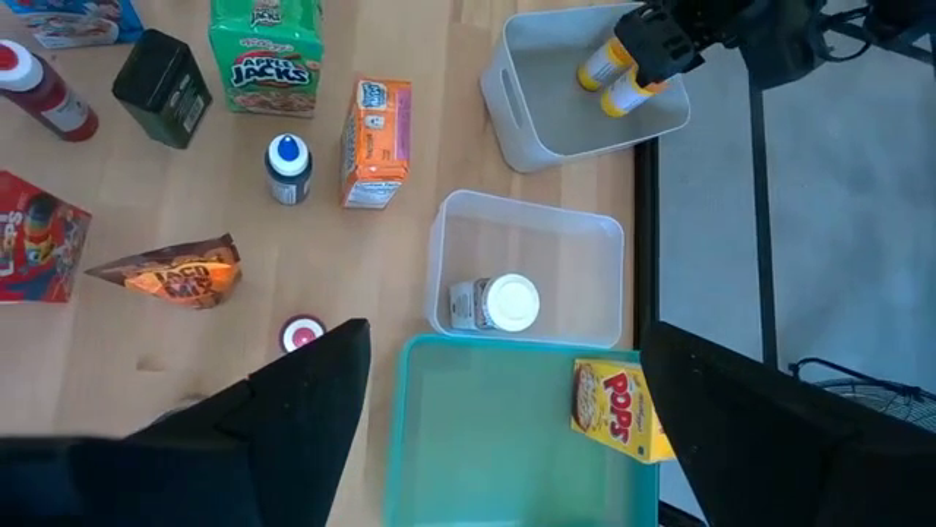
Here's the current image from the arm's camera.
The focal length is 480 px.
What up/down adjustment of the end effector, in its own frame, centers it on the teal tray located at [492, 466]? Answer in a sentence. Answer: Viewed through the wrist-mounted camera, the teal tray located at [492, 466] is displaced vertically from the gripper's boresight by 0.294 m down.
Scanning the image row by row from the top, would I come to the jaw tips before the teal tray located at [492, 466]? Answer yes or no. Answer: Yes.
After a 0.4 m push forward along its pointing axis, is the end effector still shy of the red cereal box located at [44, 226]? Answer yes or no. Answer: No
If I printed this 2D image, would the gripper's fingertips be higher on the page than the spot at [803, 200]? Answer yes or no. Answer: No.
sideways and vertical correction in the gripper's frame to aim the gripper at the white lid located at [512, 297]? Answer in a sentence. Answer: The alignment correction needed for the white lid located at [512, 297] in the end effector's frame is 0.025 m right and 0.102 m down.
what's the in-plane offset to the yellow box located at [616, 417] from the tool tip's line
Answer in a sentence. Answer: To aim the arm at the yellow box located at [616, 417], jog it 0.124 m right and 0.227 m down.
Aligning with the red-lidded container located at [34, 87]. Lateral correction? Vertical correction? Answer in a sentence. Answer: For the TCP to aim directly at the red-lidded container located at [34, 87], the required in-plane correction is 0.291 m left and 0.053 m up.
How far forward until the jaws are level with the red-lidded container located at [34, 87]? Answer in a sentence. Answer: Only counting the approach direction, the red-lidded container located at [34, 87] is forward of the fingertip plane by 0.229 m.
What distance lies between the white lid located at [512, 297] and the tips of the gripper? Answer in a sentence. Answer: The white lid located at [512, 297] lies roughly 0.265 m from the fingertips.
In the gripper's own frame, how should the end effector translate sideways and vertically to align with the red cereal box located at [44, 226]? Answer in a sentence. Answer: Aligning the claw with the red cereal box located at [44, 226] in gripper coordinates takes 0.293 m left and 0.034 m down.
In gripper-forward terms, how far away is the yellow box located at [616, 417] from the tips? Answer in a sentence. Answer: Only counting the approach direction, the yellow box located at [616, 417] is forward of the fingertip plane by 0.254 m.
